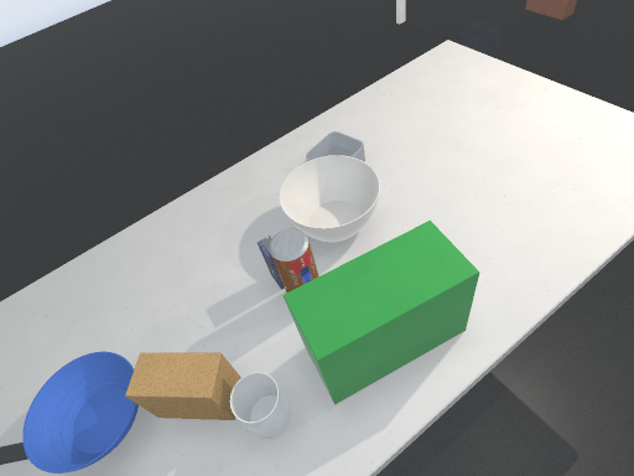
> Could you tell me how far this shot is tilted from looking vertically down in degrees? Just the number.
40
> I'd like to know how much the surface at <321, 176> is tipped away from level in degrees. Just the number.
68
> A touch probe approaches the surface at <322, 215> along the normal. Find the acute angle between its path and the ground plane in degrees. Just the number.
90
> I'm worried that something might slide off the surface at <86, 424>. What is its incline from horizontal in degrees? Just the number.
0
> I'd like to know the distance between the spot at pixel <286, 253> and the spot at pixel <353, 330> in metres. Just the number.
0.143
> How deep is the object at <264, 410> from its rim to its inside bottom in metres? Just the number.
0.074
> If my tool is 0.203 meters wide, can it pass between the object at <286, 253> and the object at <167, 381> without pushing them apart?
No.
